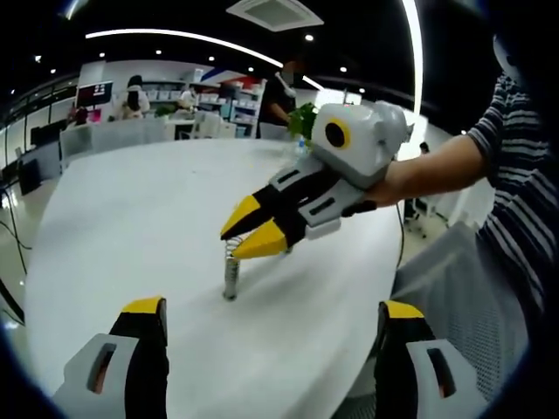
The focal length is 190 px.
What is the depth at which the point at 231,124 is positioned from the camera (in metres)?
2.94

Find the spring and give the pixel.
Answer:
(231, 248)

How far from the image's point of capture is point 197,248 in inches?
10.26

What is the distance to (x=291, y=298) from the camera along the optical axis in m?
0.22

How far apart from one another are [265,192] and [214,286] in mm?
133

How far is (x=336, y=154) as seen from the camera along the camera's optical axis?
155mm

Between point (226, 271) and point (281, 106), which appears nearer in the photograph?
point (226, 271)

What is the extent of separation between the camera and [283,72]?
119.5cm

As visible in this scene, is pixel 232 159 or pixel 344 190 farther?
pixel 232 159

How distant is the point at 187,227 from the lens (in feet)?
0.98

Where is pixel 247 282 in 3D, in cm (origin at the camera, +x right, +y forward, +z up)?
(-3.9, 22.8, -8.7)

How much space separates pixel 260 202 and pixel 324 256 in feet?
0.60

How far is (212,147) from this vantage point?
0.90 metres

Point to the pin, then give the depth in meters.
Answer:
(231, 281), 0.186 meters

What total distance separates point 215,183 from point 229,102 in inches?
157.94

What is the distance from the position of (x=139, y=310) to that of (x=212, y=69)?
5.58 m

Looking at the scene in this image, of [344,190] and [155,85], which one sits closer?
[344,190]

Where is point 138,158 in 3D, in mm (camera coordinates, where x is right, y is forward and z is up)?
(-570, 578, 236)

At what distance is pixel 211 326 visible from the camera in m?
0.16
